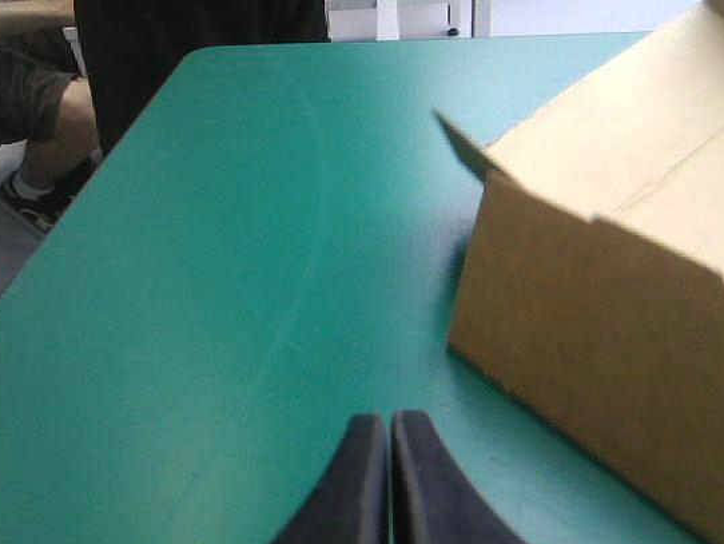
[request] Which direction, left or right, aligns the end effector with the box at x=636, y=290?
A) left
B) right
[reply] B
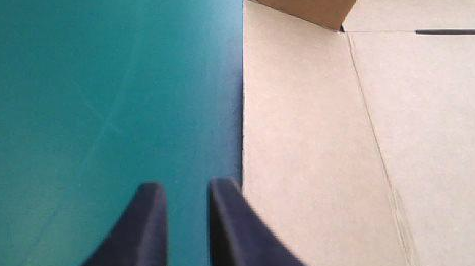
[request] Which direction, left or right, aligns the end effector with the box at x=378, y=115?
A) right
B) left
[reply] A
